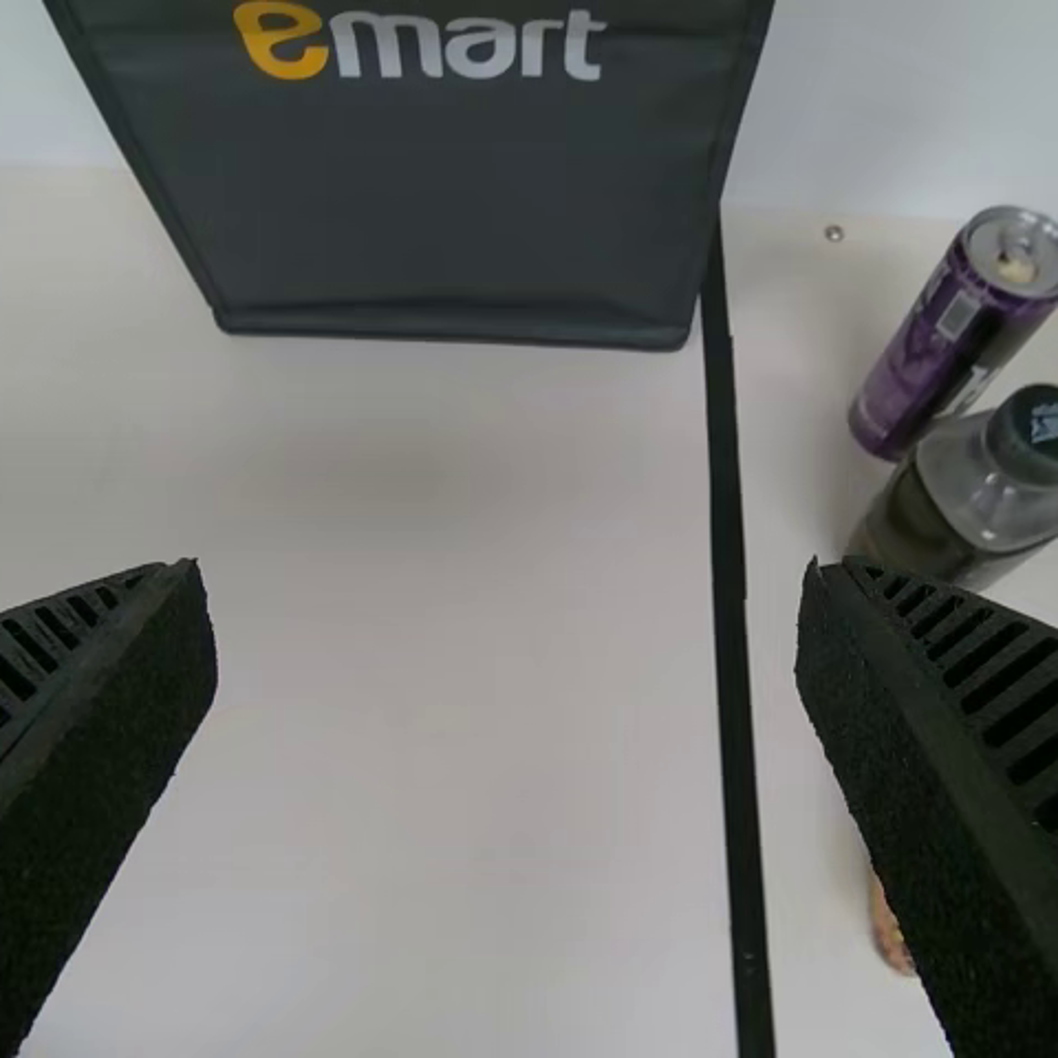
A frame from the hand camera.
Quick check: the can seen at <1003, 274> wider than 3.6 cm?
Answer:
Yes.
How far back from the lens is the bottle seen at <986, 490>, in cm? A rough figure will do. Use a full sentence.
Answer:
The camera is separated from the bottle seen at <986, 490> by 36 cm.
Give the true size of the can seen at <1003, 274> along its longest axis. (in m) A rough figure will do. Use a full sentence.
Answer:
End to end, the can seen at <1003, 274> spans about 0.15 m.
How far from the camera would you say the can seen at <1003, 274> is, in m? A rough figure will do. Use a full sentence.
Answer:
The distance from the camera to the can seen at <1003, 274> is 0.39 m.
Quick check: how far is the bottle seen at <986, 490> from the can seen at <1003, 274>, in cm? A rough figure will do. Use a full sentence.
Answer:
The Euclidean distance from the bottle seen at <986, 490> to the can seen at <1003, 274> measures 11 cm.
